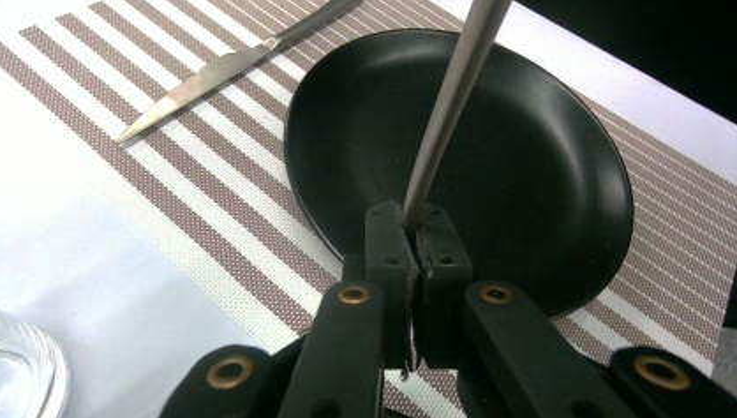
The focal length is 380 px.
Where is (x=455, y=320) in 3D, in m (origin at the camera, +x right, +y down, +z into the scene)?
(0.018, 0.023, 0.078)

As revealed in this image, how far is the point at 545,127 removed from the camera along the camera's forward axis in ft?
0.877

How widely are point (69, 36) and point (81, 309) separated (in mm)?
189

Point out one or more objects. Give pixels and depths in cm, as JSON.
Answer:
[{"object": "knife", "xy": [231, 66], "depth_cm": 25.8}]

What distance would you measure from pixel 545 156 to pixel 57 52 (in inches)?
12.76

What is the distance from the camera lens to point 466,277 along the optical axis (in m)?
0.078

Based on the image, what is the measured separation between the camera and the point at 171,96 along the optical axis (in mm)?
237

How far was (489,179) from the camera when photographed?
243mm

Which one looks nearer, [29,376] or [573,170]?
[29,376]

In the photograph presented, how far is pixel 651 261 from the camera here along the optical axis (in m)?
0.243

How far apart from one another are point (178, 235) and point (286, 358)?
15.7 centimetres

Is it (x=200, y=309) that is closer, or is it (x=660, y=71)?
(x=200, y=309)

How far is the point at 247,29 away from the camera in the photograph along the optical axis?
11.11 inches

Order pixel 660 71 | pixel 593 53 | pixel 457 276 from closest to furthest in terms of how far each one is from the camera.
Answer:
pixel 457 276 < pixel 593 53 < pixel 660 71

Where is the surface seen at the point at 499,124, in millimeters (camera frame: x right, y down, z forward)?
(92, -59, 267)

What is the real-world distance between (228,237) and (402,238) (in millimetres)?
138

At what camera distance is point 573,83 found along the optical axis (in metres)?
0.320

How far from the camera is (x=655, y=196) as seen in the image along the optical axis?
27.2 cm
